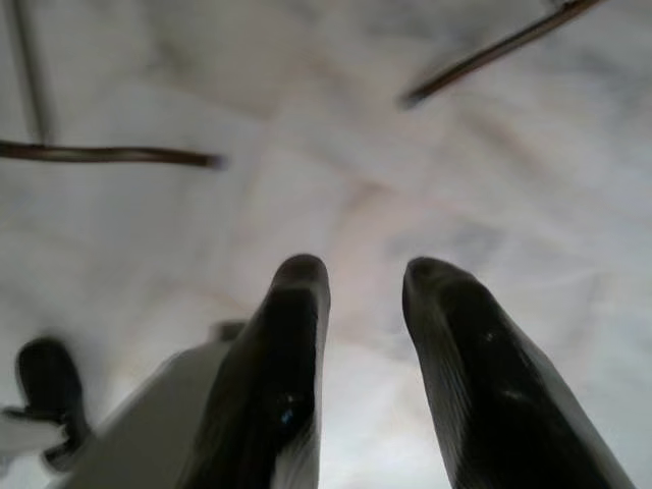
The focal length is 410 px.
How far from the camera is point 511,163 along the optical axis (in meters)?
0.73

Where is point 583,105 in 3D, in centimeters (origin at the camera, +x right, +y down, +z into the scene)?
(47.0, -24.6, 75.2)

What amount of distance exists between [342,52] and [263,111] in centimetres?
18.4

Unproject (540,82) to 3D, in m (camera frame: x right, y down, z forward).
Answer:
(0.393, -0.290, 0.753)

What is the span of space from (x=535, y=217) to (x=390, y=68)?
0.37 meters

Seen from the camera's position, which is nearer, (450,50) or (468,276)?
(468,276)

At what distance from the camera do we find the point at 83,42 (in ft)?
2.52

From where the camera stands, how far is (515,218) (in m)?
0.71

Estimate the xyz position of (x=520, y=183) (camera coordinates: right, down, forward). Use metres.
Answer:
(0.342, -0.099, 0.726)

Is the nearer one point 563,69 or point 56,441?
point 56,441

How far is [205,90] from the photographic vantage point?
752mm

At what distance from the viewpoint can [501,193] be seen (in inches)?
28.32

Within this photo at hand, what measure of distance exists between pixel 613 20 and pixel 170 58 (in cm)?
82.5

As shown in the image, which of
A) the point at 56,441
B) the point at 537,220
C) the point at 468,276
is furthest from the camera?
the point at 537,220

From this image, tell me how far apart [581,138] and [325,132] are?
0.46 m

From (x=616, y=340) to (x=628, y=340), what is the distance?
2.0 cm

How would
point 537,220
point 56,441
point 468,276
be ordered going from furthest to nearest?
point 537,220, point 56,441, point 468,276

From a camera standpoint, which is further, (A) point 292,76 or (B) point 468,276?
(A) point 292,76

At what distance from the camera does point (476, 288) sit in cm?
7.7

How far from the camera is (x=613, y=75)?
75.9 cm

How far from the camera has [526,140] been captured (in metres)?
0.74

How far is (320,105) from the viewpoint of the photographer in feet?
2.44

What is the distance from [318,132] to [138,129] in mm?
325
